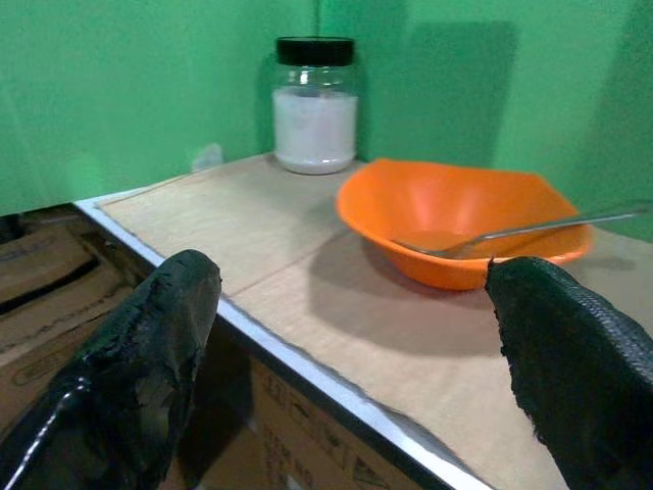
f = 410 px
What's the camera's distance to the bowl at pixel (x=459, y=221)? 361 mm
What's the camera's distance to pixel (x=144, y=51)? 439 mm
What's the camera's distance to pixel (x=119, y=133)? 452 mm
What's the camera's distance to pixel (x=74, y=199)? 450 mm
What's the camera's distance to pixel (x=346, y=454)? 449 mm
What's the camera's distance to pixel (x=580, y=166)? 367 mm
